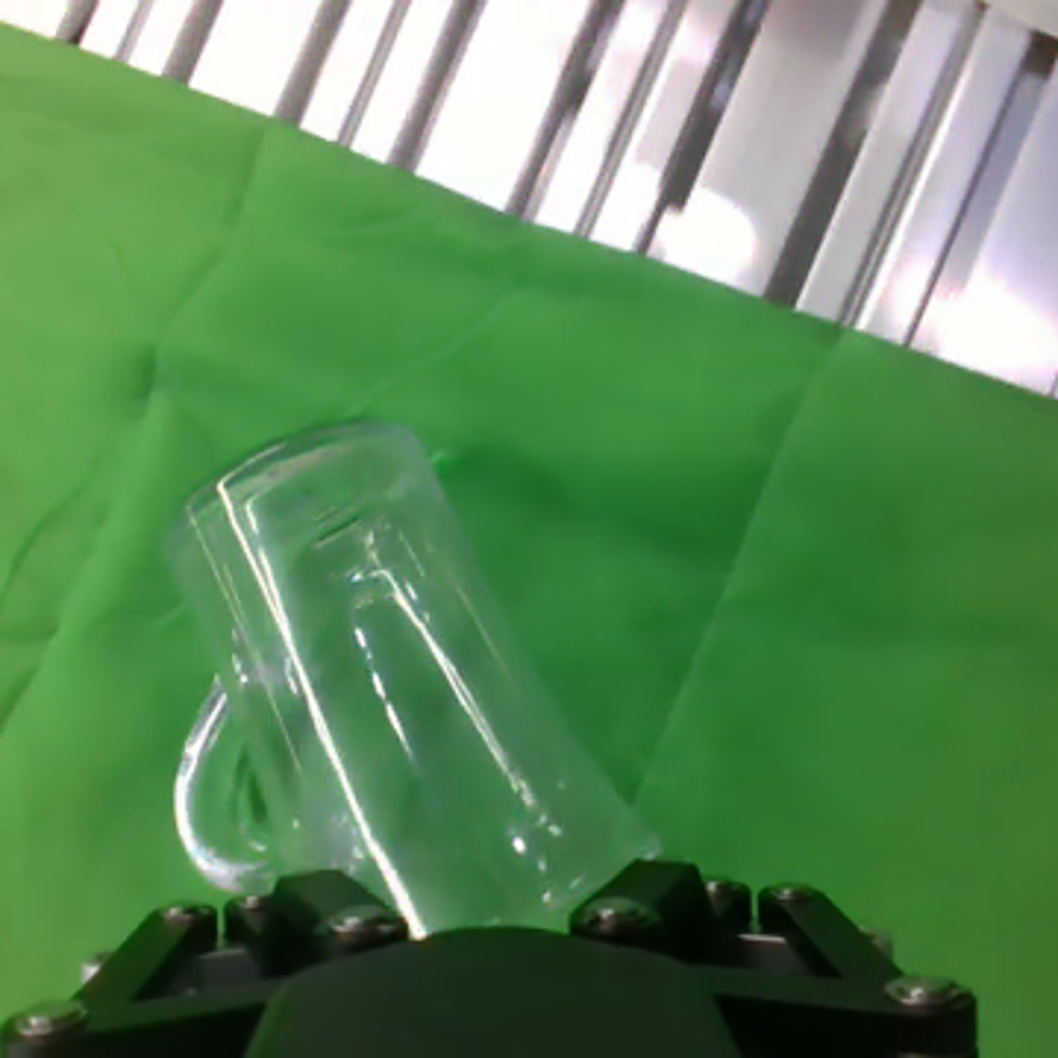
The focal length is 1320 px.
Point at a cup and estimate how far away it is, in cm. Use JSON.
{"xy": [389, 765], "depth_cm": 33.6}
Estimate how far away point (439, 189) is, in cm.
38.7
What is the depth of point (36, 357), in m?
0.405
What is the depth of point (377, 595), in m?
0.343
